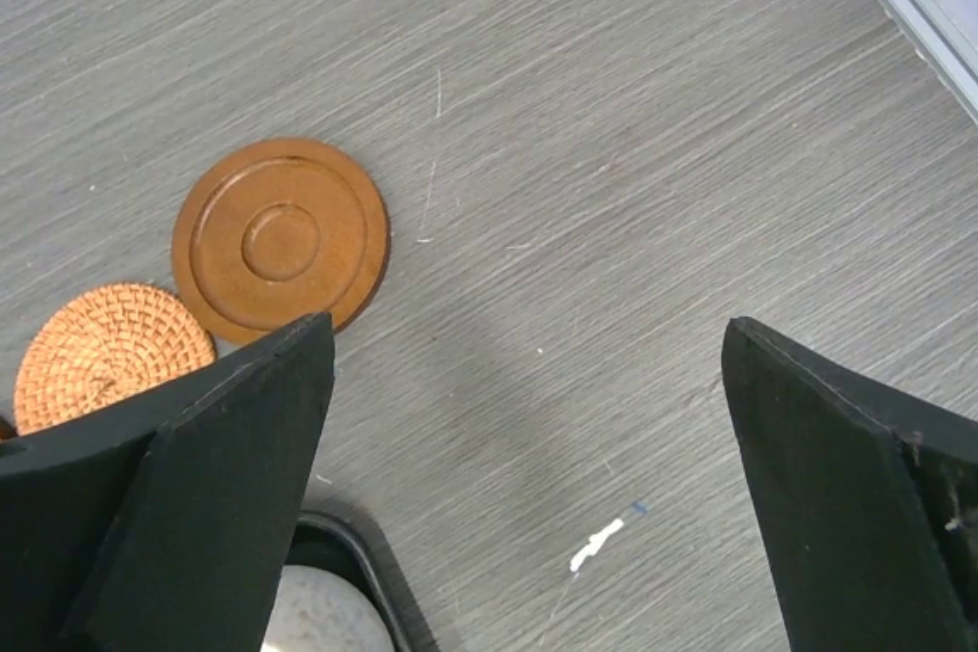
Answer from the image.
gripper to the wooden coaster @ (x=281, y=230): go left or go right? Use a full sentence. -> In this image, the wooden coaster @ (x=281, y=230) sits on the gripper's left.
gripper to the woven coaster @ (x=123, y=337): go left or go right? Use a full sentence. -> In this image, the woven coaster @ (x=123, y=337) sits on the gripper's left.
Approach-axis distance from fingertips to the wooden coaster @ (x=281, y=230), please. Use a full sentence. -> The remaining forward travel before the fingers are even with the wooden coaster @ (x=281, y=230) is 14.2 centimetres.
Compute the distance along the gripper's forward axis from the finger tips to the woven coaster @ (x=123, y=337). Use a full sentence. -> Along the tool axis, the woven coaster @ (x=123, y=337) sits beyond the tool tip by 9.5 centimetres.
